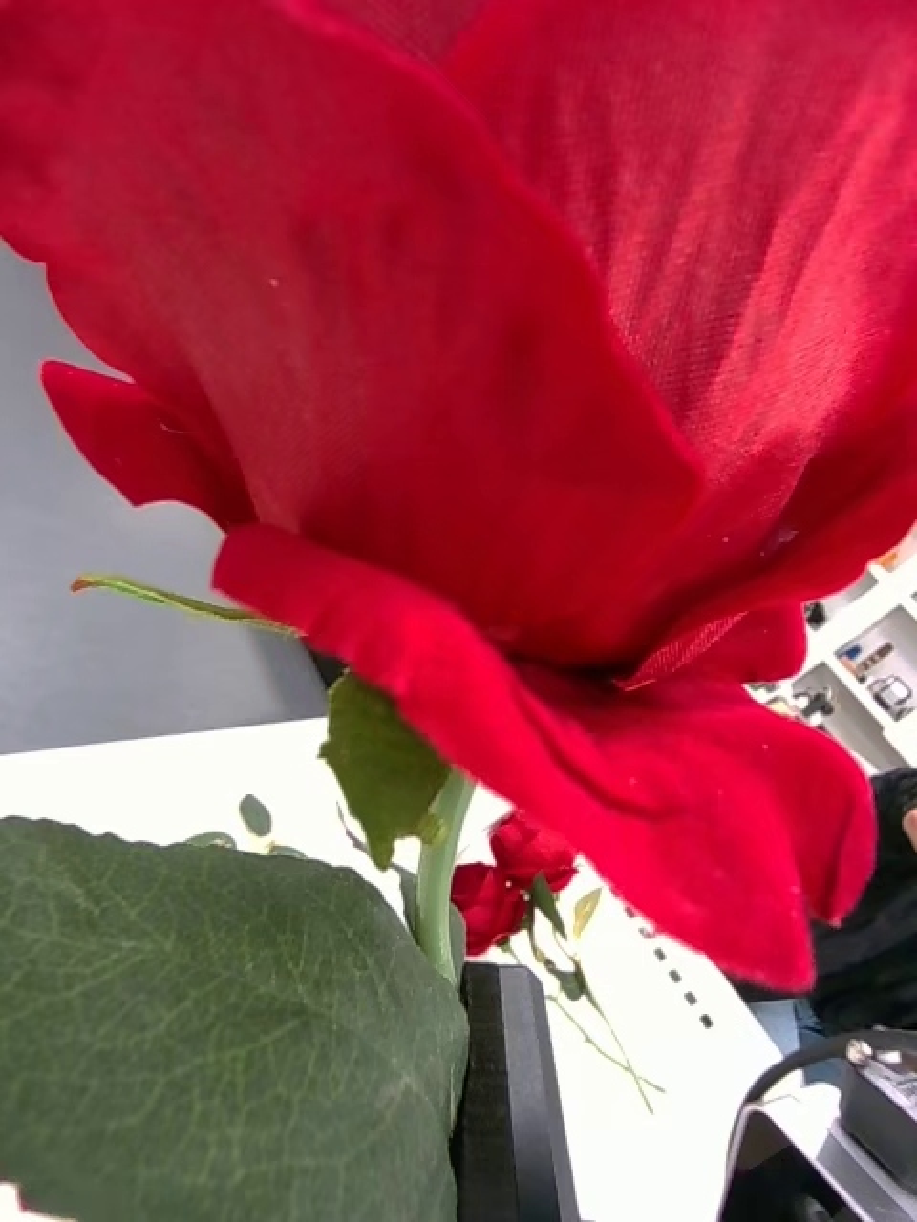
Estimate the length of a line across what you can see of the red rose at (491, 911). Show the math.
Physical size ≈ 6.7 cm
Edge pixels: (478, 864), (500, 941)
Apparent size = sqrt((500 - 478)^2 + (941 - 864)^2) = 80 px
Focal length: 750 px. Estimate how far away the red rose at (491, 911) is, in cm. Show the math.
Depth = focal length * physical size / apparent size = 750 * 6.7 / 80 = 62.8 cm
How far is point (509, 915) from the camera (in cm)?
65.2
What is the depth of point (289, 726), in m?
0.737
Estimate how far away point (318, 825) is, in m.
0.670
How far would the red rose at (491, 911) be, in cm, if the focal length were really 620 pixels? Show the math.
Depth = focal length * physical size / apparent size = 620 * 6.7 / 80 = 51.9 cm
